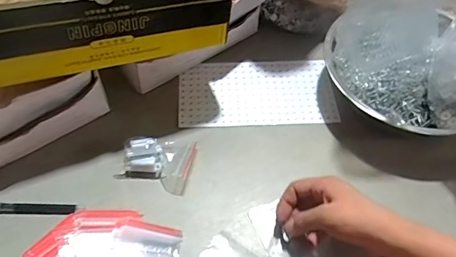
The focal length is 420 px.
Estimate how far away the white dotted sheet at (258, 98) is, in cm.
64.6
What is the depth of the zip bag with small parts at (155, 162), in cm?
54.7
